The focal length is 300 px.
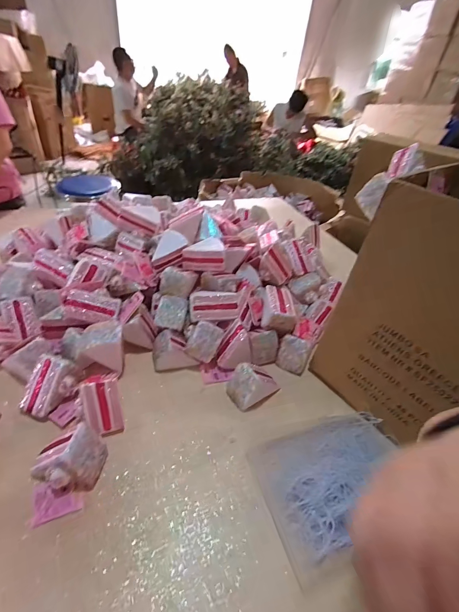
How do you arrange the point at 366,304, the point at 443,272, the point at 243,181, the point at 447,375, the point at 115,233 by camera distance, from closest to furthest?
the point at 443,272, the point at 447,375, the point at 366,304, the point at 115,233, the point at 243,181

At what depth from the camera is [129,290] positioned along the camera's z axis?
23.14 inches

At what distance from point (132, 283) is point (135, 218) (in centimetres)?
16.9

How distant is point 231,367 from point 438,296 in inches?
13.30

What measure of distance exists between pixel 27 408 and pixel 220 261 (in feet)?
1.38

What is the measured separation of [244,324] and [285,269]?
183 mm

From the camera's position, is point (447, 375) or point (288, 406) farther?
point (288, 406)

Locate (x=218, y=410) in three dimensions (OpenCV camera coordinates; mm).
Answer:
(-18, 180, 508)

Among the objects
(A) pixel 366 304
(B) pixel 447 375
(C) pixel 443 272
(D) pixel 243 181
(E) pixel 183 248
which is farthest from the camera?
(D) pixel 243 181

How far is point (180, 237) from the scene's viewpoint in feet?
2.03

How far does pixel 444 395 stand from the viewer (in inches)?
15.77

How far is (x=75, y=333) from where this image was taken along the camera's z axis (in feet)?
1.68

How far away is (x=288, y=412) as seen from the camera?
505mm

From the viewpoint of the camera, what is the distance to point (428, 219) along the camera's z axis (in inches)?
13.91

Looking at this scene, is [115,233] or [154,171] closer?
[115,233]

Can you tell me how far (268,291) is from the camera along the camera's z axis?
601 millimetres

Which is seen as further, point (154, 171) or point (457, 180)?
point (154, 171)

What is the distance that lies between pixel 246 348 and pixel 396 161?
16.62 inches

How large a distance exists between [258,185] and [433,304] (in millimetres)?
2091

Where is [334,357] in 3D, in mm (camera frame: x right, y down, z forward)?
(197, 97, 556)

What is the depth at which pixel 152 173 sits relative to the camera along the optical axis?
2422 mm

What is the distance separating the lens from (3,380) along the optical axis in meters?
0.52

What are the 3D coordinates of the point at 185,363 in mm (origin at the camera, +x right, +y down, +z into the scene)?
(-84, 108, 556)
